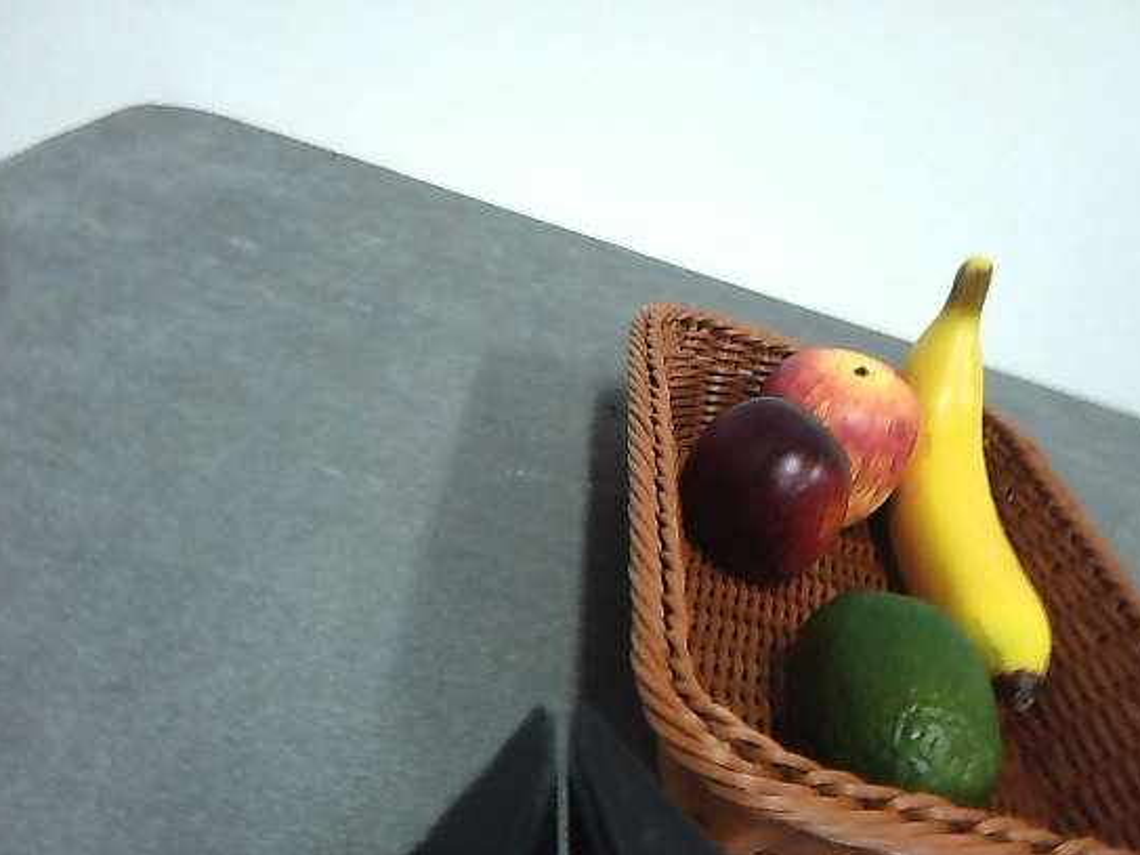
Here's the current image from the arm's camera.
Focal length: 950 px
The dark red-purple fruit at (765, 484) lies at a distance from the banana at (952, 547) of about 86 mm.
Edge to edge, the dark red-purple fruit spans 61 mm.
